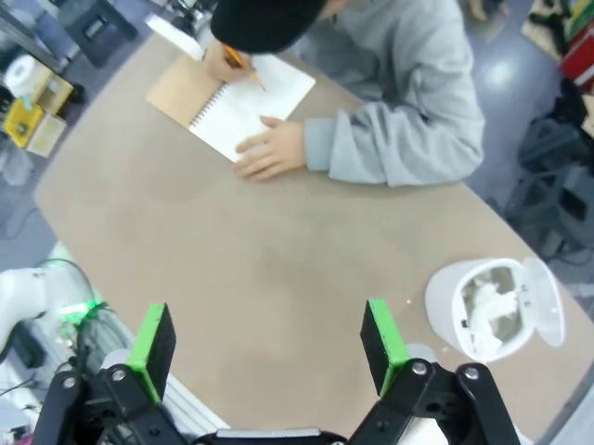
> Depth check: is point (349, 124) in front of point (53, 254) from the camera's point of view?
Yes
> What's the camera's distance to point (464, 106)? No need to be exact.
459 millimetres
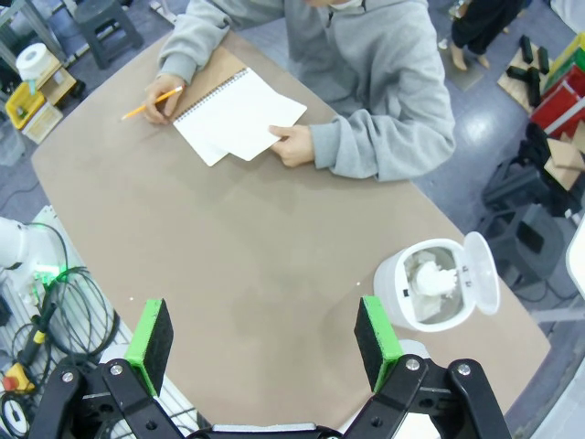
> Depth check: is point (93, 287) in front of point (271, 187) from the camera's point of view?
No
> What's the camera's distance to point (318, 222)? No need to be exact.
608 millimetres
